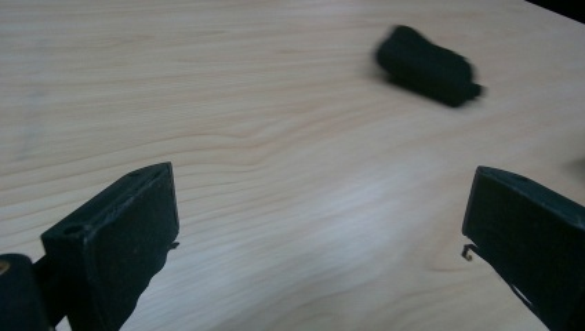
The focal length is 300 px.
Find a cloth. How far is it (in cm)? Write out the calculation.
Pixel: (428, 65)
Edge pixels: (381, 44), (476, 97)
Size in pixels = √((476 - 381)² + (97 - 44)²) = 109 px
Physical size ≈ 9.3 cm
Depth = focal length · physical size / size in pixels = 300 · 9.3 / 109 = 25.6 cm
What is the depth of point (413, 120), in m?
0.23
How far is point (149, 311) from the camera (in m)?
0.12
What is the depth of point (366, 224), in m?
0.16
